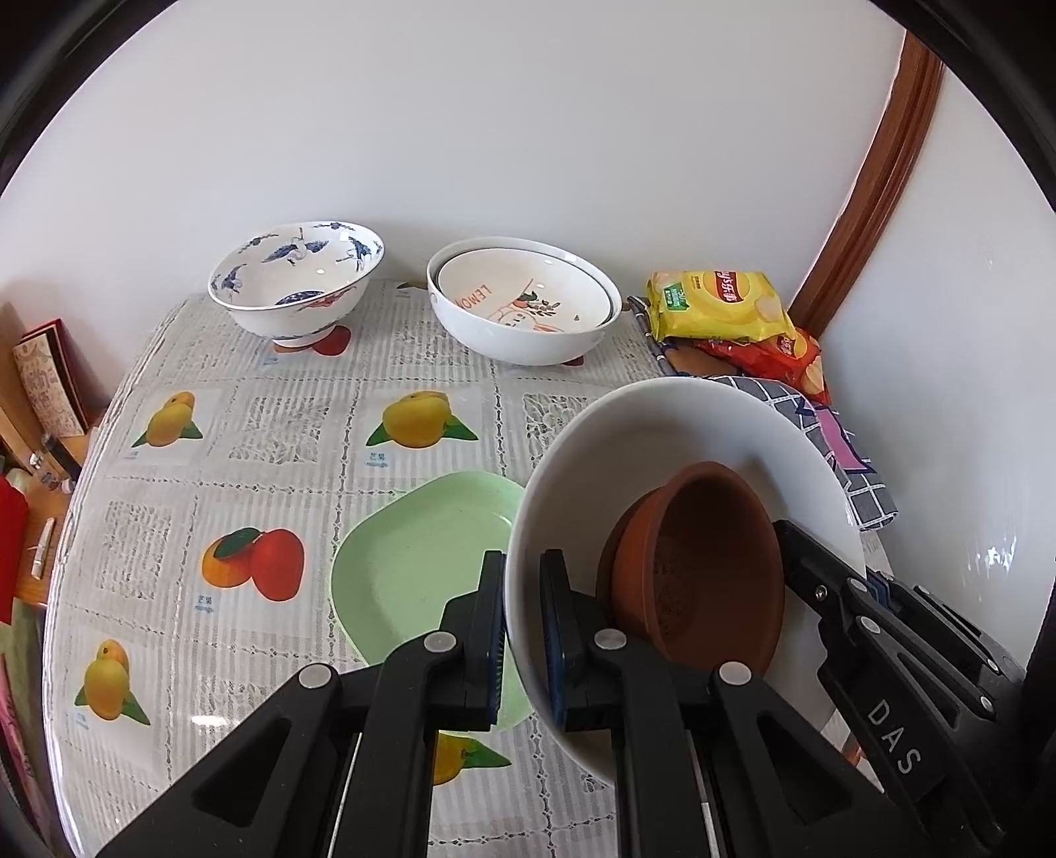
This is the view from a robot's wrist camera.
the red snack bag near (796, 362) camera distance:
0.42 metres.
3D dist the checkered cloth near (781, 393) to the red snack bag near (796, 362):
0.09 metres.
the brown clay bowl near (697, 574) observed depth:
0.12 metres.
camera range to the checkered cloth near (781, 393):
0.39 metres.
